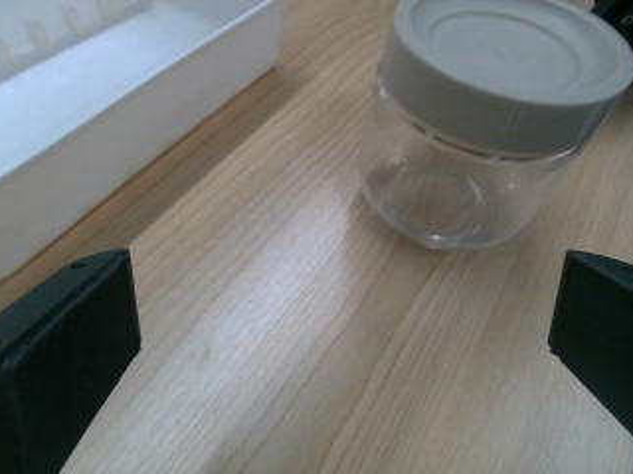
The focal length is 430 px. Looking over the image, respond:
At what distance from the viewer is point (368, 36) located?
308 mm

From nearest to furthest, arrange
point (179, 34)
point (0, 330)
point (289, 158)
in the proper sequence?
point (0, 330) < point (289, 158) < point (179, 34)

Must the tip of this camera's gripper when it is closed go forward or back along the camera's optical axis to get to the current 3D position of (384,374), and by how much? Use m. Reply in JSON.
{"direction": "forward", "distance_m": 0.047}

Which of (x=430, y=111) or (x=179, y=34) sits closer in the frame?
(x=430, y=111)

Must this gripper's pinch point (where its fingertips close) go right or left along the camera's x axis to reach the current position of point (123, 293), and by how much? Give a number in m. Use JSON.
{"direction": "left", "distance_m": 0.044}

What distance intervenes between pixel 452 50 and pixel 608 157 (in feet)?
0.515

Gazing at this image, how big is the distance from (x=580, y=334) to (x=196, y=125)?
8.16 inches

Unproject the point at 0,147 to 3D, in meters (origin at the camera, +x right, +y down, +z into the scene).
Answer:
(-0.161, -0.046, 0.213)

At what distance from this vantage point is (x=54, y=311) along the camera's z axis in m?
0.065

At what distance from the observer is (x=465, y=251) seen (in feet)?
0.649

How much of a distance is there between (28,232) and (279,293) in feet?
0.323

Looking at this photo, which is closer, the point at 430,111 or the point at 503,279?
the point at 430,111

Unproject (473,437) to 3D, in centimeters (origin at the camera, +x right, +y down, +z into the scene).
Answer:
(5.5, 7.0, 15.0)

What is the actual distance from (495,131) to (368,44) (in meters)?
0.201

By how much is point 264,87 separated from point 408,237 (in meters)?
0.132

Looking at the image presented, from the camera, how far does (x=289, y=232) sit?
19.7cm

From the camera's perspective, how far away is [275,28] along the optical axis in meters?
0.237

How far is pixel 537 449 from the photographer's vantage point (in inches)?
5.88

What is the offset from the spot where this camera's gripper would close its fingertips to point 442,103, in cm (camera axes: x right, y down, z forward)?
(3.1, -4.8, 1.7)

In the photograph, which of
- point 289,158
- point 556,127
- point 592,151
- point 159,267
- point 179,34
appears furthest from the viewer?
point 179,34

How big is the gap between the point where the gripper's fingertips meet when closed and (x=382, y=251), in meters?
0.084

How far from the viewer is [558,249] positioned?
0.203 m

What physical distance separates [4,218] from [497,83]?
0.542ft

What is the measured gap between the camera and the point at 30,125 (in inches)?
8.84

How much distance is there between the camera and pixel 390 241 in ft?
0.650

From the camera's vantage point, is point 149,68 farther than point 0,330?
Yes

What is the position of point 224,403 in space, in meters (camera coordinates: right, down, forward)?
(-0.032, 0.059, 0.150)
